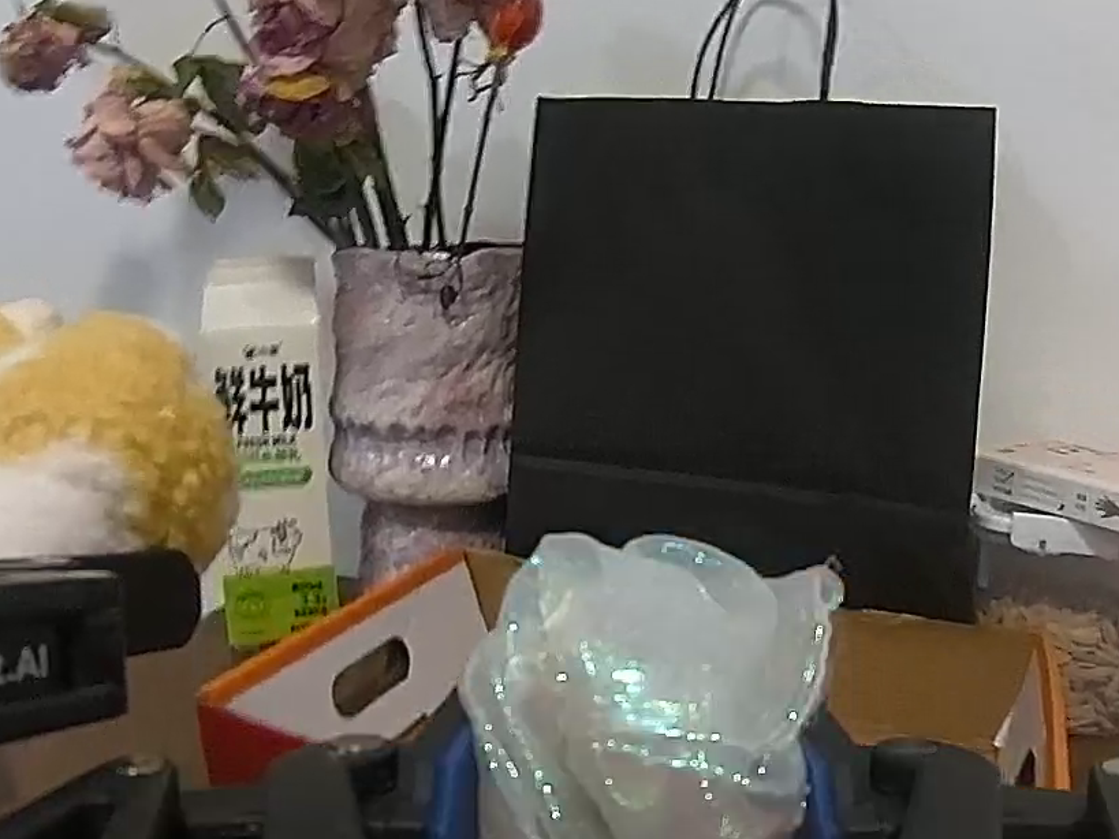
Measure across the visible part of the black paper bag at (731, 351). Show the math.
Physical span ~ 24.6 cm
Opposite edges: (519, 341), (982, 364)
Apparent span = sqrt((982 - 519)**2 + (364 - 341)**2) = 464 px
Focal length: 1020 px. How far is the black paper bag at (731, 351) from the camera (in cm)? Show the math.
Depth = focal length * physical span / apparent span = 1020 * 24.6 / 464 = 54.1 cm
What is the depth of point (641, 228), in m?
0.523
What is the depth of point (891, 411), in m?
0.492
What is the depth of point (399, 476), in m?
0.573
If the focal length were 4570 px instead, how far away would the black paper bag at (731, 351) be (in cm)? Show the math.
Depth = focal length * physical span / apparent span = 4570 * 24.6 / 464 = 242.3 cm
